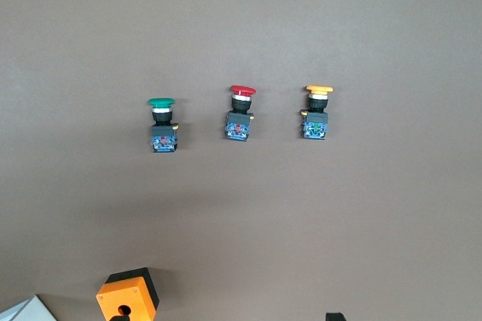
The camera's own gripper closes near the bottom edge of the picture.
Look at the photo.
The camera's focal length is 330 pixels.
> Along the line the hand is pointing, how far ahead of the fingertips does the red-capped button lie?
It's 326 mm.
> wrist camera: gripper needs up or down to point at the red-capped button?
The answer is up.
